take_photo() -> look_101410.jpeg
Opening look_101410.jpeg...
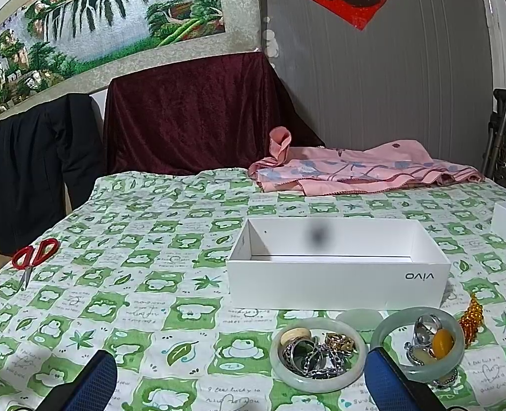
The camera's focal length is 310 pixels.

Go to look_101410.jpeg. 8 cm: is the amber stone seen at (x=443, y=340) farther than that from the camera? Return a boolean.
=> True
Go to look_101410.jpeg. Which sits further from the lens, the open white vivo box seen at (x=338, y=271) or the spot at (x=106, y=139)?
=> spot at (x=106, y=139)
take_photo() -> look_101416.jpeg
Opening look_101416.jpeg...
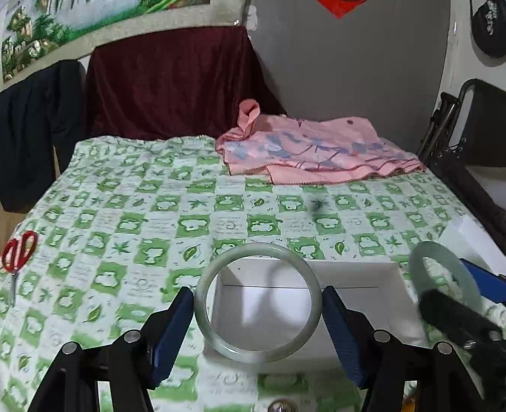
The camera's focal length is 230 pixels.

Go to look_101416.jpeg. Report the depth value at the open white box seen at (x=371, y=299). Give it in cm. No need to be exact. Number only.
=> 22
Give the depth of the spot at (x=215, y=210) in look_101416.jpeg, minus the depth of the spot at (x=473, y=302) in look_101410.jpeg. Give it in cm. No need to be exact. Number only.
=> 13
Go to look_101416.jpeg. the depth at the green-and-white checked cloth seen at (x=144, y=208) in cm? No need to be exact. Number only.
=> 32
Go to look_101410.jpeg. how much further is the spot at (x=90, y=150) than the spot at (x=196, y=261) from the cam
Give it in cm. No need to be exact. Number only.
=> 50
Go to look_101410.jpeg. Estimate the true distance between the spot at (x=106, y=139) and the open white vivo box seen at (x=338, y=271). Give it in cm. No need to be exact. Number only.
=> 72
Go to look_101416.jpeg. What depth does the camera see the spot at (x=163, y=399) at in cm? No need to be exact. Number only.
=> 13
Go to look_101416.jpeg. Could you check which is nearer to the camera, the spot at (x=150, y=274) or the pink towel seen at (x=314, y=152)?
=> spot at (x=150, y=274)
